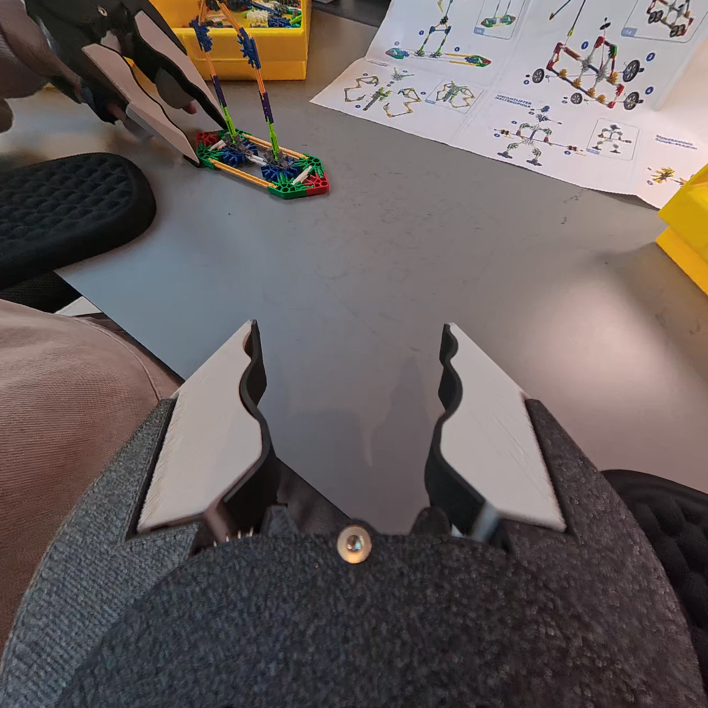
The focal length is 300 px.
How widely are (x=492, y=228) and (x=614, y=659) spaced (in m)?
0.293

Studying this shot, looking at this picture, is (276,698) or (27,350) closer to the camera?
(276,698)

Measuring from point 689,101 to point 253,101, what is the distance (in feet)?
1.650

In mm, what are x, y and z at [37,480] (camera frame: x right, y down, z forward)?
(-133, 53, 124)

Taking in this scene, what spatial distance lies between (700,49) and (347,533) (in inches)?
22.32

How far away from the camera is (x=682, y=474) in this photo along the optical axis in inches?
6.98

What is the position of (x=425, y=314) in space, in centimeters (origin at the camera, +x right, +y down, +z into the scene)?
(5.5, -3.1, 22.9)

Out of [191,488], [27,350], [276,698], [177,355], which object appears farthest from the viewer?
[177,355]

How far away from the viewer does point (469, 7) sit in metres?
0.389

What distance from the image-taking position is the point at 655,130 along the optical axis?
1.120ft

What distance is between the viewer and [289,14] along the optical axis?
48.5cm

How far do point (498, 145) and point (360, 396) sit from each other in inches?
12.98

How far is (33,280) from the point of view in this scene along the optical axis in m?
0.243

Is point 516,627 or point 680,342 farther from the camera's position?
point 680,342

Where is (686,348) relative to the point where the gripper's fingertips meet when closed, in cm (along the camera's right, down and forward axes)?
(24.2, 1.0, 6.3)

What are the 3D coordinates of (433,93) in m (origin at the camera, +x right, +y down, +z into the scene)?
(0.101, -0.331, 0.378)

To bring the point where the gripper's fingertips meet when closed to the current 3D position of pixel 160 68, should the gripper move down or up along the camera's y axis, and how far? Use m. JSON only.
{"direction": "up", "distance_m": 0.267}

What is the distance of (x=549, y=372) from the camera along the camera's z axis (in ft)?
0.681

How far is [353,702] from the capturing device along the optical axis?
0.121 ft

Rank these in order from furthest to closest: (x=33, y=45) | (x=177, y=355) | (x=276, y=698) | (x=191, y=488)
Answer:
1. (x=33, y=45)
2. (x=177, y=355)
3. (x=191, y=488)
4. (x=276, y=698)

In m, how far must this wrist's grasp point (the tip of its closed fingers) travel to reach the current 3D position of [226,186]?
0.246

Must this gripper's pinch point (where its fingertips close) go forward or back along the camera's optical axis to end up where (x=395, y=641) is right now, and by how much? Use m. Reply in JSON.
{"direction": "back", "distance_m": 0.111}

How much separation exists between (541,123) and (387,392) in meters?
0.388

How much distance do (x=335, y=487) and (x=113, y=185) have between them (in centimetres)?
32.3

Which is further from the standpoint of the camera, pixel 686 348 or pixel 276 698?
pixel 686 348

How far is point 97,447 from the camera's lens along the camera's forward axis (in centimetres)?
14.5

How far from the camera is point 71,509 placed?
0.131 meters
